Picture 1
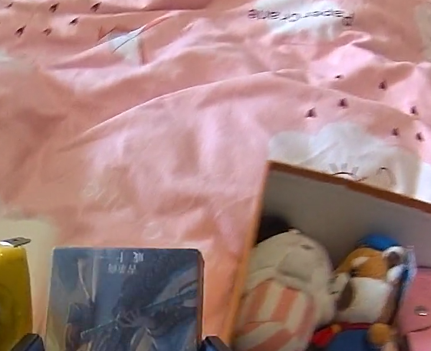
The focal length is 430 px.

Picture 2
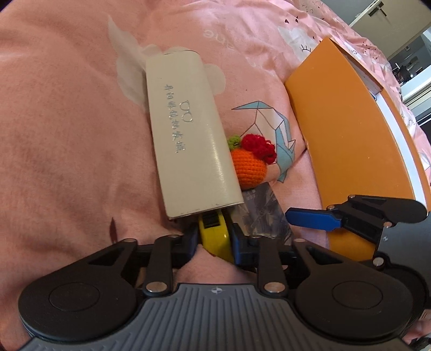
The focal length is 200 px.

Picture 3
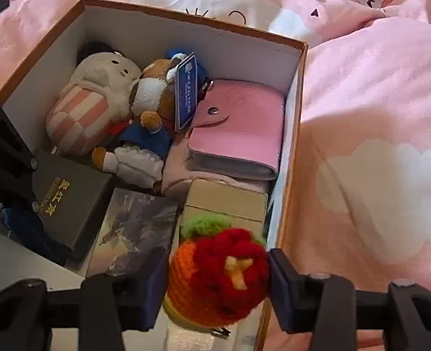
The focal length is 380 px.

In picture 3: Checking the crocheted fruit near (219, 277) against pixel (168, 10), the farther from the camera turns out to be pixel (168, 10).
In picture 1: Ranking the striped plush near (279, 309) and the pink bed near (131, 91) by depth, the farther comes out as the pink bed.
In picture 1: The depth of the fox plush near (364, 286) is 11.5 inches.
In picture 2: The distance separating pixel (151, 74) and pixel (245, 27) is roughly 8.0 inches.
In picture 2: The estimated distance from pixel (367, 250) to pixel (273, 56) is 11.5 inches.
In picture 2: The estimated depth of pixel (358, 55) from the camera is 23.0 inches.
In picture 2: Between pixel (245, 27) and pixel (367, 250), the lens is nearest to pixel (367, 250).
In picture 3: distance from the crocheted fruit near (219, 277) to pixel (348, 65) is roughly 13.2 inches
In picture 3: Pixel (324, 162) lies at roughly 13.2 inches from the camera.
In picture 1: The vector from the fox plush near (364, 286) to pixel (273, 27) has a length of 19.9 inches.
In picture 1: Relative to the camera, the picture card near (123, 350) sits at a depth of 5.2 inches.
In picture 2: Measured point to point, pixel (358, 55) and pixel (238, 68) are 31.6 inches apart.
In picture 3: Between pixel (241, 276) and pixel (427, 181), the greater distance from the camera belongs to pixel (427, 181).
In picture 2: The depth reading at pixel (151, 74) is 6.4 inches.
